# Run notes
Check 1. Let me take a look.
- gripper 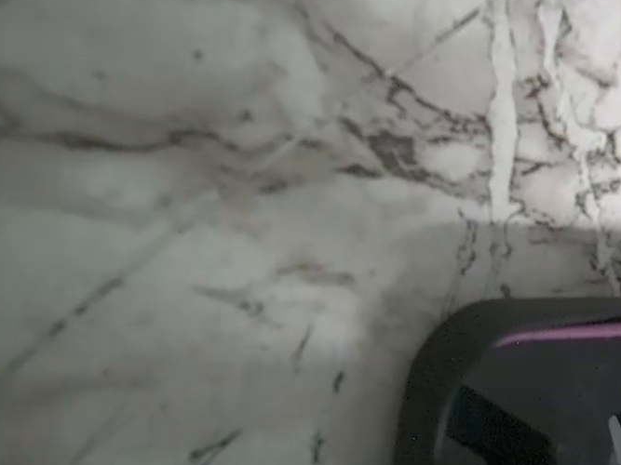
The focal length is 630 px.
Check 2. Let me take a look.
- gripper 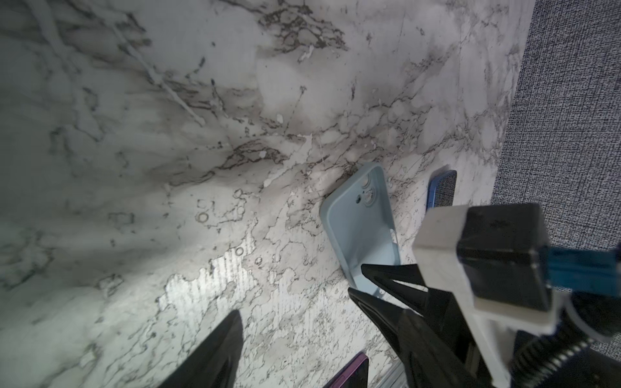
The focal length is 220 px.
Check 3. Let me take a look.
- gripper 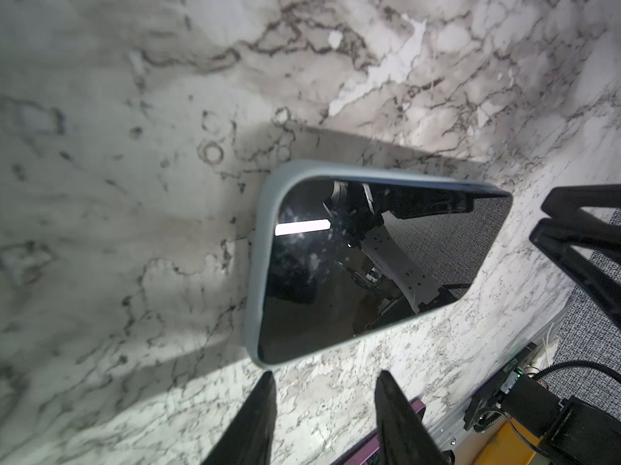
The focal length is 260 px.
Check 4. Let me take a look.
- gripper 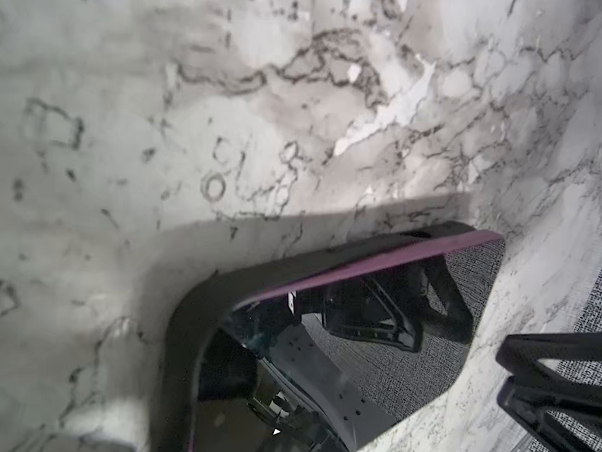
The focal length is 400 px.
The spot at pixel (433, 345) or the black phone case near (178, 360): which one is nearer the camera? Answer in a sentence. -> That would be the black phone case near (178, 360).
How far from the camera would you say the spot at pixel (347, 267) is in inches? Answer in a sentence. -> It's roughly 4.1 inches from the lens.
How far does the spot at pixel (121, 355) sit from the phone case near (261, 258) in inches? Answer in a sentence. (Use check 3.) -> My estimate is 1.9 inches.
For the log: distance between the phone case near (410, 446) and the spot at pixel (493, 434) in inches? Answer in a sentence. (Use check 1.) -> They're about 0.5 inches apart.
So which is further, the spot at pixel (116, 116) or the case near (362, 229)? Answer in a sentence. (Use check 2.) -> That's the case near (362, 229).
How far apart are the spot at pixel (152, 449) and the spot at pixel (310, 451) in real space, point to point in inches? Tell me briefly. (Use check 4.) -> approx 1.9 inches
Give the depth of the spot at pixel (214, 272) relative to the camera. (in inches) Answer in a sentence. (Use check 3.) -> The camera is 3.3 inches from the spot at pixel (214, 272).
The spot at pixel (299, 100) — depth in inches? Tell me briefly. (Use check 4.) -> 3.7 inches or so.
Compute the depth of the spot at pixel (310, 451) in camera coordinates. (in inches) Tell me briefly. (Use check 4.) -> About 4.6 inches from the camera.
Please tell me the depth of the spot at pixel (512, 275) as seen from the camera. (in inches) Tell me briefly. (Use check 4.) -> 10.9 inches.
